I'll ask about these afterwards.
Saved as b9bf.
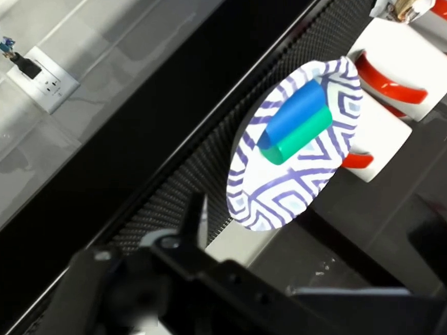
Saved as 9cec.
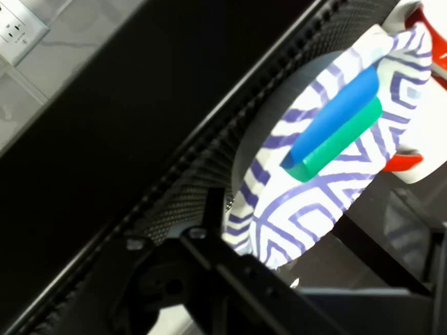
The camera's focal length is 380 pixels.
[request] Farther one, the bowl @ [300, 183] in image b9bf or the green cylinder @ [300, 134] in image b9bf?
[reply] The bowl.
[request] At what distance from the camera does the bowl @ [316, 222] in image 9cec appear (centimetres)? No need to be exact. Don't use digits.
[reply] Twenty-five centimetres.
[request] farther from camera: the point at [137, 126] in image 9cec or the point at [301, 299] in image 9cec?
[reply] The point at [137, 126] in image 9cec.
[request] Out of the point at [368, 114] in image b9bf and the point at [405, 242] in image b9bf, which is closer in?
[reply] The point at [368, 114] in image b9bf.
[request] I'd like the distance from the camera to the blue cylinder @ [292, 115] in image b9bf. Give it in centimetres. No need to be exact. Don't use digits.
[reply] Twenty-seven centimetres.
